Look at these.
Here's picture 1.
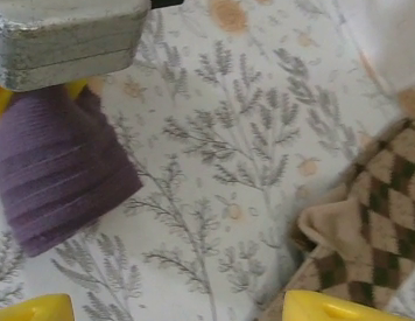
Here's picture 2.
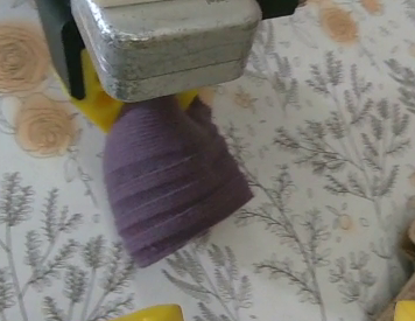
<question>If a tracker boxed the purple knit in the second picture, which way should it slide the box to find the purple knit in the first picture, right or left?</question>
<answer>left</answer>
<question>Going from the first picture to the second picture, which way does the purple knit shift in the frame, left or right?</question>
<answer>right</answer>
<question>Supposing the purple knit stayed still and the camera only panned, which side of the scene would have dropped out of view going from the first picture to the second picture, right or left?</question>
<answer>right</answer>
